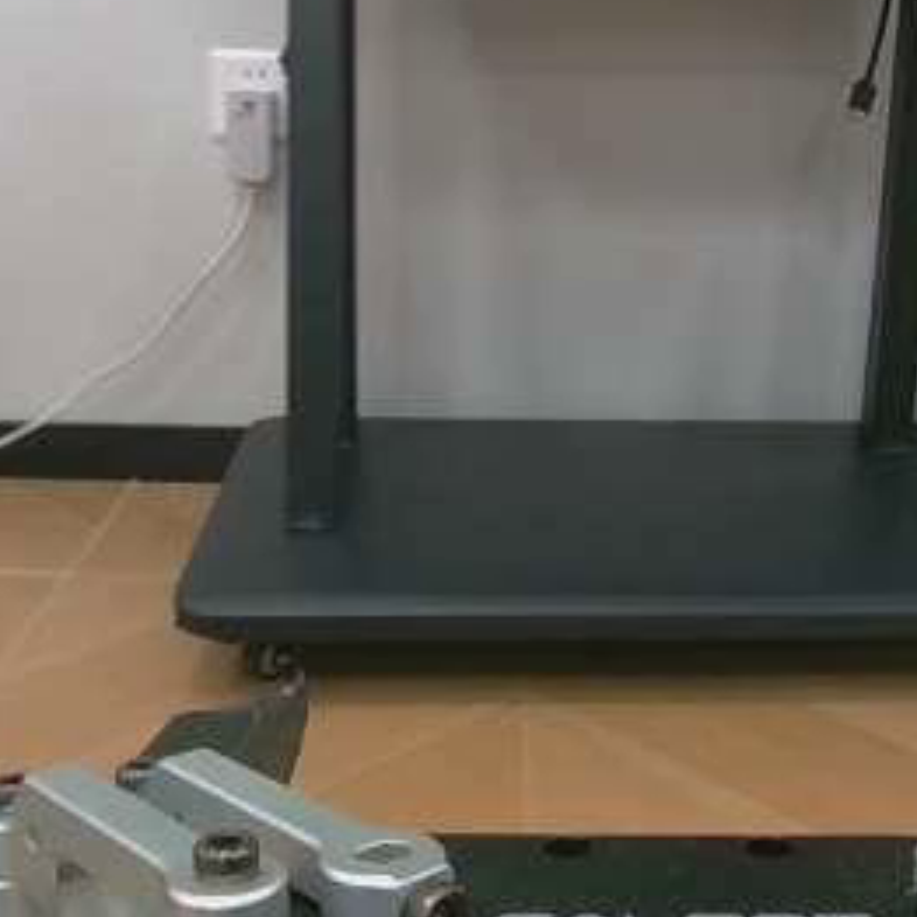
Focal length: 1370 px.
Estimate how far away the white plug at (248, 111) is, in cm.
128.8
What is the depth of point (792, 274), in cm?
136.0
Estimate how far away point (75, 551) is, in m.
1.22
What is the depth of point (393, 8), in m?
1.27
